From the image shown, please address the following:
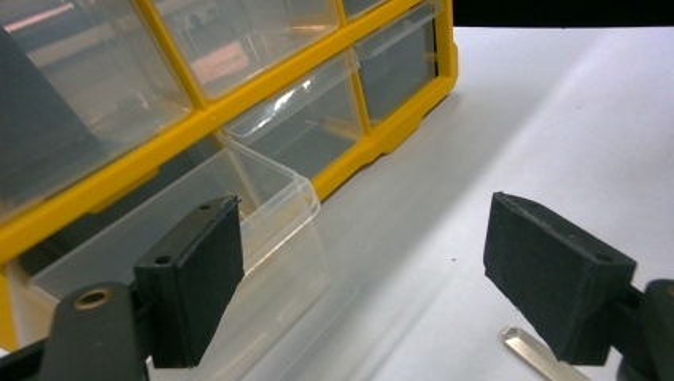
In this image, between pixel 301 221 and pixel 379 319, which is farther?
pixel 379 319

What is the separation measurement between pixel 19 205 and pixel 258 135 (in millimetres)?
120

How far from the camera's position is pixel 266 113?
8.68 inches

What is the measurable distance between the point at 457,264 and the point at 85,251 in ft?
0.685

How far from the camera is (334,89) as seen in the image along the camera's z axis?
0.871 feet

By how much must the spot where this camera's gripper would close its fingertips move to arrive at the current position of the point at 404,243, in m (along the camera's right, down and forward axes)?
(0.038, 0.030, 0.129)

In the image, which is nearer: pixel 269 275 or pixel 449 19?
pixel 269 275

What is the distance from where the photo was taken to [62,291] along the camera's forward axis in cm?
17.0

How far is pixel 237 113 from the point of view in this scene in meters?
0.209

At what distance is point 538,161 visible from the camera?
26.9cm

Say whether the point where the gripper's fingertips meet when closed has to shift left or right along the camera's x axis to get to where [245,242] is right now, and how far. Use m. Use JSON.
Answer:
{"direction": "left", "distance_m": 0.046}

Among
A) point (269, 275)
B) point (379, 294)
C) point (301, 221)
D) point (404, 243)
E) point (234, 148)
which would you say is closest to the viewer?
point (301, 221)

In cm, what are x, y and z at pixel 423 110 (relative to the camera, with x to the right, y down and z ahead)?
(8.4, -7.9, 33.6)

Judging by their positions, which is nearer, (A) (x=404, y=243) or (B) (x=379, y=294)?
(B) (x=379, y=294)

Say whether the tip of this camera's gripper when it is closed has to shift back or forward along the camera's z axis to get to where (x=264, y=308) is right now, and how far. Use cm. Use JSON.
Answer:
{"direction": "forward", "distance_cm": 7.3}

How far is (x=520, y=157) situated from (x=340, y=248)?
0.532 feet

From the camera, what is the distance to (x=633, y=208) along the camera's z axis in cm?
21.8

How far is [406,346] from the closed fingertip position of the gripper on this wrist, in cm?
11.3

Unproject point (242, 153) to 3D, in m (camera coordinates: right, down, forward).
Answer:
(-0.053, -0.021, 0.192)

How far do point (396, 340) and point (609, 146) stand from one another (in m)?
0.222

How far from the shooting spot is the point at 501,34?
456 mm

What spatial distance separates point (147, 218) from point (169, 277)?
0.487 feet

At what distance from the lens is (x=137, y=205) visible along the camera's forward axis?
0.646 feet

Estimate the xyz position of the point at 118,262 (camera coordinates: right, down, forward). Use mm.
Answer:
(-122, 40, 190)

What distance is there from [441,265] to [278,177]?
0.400 ft

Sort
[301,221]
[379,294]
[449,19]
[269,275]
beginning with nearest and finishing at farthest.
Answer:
[301,221] < [269,275] < [379,294] < [449,19]

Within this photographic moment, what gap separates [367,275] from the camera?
0.756ft
